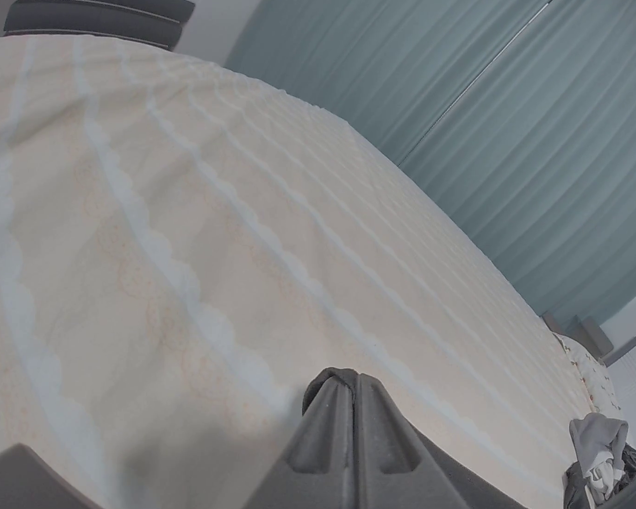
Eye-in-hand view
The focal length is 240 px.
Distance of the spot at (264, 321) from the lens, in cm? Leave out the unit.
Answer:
13.5
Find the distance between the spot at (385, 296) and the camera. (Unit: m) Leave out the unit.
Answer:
0.223
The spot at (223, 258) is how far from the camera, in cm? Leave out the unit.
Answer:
14.7
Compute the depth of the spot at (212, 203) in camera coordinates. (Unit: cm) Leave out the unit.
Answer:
17.3
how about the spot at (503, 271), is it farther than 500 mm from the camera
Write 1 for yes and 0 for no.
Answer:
1
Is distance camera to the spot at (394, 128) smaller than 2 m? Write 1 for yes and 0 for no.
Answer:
1
